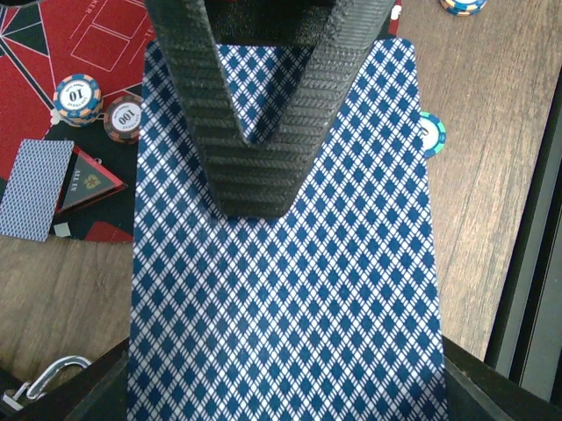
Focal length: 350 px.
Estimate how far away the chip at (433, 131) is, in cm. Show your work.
Physical span ≈ 3.4 cm
Edges: (431, 114), (436, 154)
Apparent span = √((436 - 431)² + (154 - 114)²) = 40 px
Distance from the camera = focal length · physical span / apparent span = 350 · 3.4 / 40 = 29.8 cm
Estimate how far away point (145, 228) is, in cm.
6.9
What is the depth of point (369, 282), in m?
0.068
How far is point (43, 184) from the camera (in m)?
0.281
